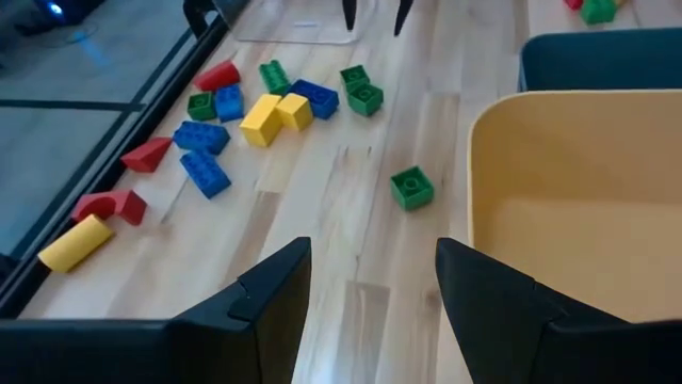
Prompt: To shrink the gap between the blue block at (199, 164) and the green block at (410, 185), which way in the picture should the blue block at (199, 164) be slid, right or left? Answer in JSON.
Response: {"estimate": "right"}

Prompt: With pixel x increasing to the right, is the yellow cylinder at (86, 236)'s x-coordinate minus the image centre's x negative or positive? Answer in JSON.
Response: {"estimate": "negative"}

Prompt: As the camera sees it, on which side, right or left, is the green block at (410, 185) free to be touched without a sideways swipe also catching the yellow cylinder at (86, 236)? Answer in JSON.
Response: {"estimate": "right"}

